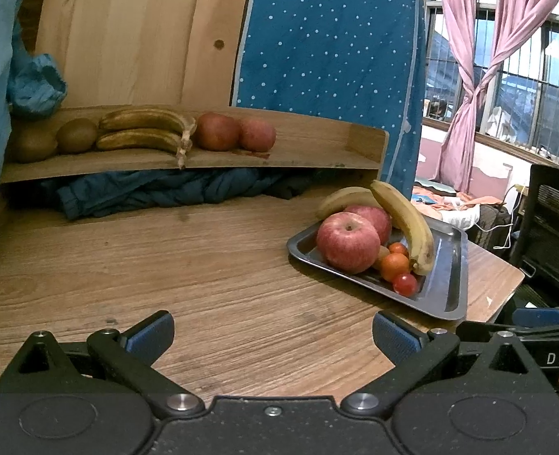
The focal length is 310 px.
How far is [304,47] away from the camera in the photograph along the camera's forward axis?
0.533 m

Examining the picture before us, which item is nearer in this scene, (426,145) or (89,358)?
(89,358)

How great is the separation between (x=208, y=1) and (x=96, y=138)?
290 millimetres

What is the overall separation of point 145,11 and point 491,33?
294.1cm

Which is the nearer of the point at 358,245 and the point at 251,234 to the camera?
the point at 358,245

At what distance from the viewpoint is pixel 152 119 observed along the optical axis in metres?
0.409

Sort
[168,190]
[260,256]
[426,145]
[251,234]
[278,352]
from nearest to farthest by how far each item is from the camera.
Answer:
[278,352] → [260,256] → [251,234] → [168,190] → [426,145]

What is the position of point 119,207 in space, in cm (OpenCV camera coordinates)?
(-20.8, -2.7, 36.4)

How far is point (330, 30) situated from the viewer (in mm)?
533

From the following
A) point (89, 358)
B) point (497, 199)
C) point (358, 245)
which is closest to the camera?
point (89, 358)

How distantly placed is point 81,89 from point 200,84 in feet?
0.666

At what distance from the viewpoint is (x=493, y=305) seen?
28.8 centimetres

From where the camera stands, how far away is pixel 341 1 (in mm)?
502

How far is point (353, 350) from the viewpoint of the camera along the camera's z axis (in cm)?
21.3

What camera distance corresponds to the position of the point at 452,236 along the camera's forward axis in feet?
1.511

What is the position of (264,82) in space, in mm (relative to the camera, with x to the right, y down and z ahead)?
(-27, -274, 537)

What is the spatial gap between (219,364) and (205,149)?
357 mm

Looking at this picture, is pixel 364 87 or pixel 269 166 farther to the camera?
pixel 364 87

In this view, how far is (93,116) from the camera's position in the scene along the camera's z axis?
0.371m

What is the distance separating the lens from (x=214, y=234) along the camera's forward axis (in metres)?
0.355

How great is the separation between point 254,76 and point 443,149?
2.480 m

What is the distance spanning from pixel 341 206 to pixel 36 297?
0.354m

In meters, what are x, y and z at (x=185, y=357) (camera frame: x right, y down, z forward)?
(-0.062, 0.085, 0.182)
